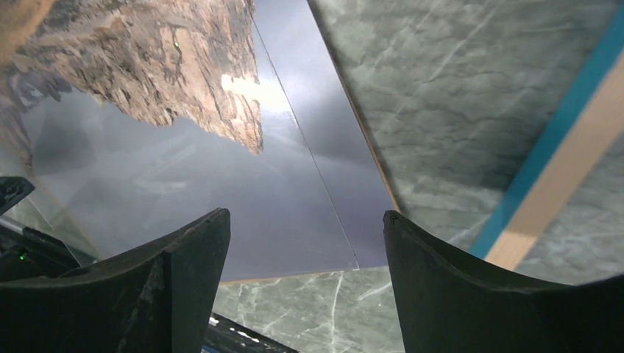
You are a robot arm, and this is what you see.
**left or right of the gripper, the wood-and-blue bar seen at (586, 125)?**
Right

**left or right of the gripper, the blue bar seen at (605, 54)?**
Right

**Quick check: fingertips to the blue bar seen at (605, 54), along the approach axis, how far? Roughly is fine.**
3 centimetres

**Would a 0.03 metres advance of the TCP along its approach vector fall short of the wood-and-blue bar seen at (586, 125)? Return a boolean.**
False

